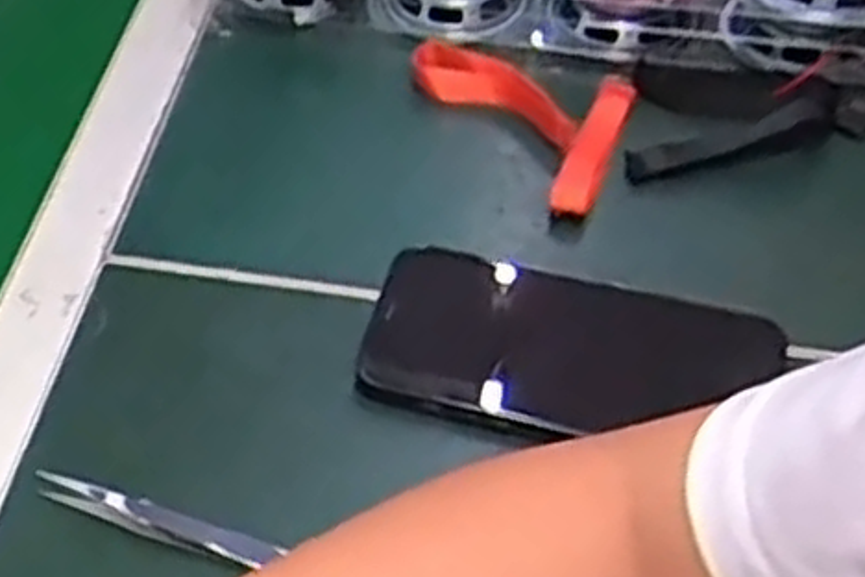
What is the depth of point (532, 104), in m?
0.580
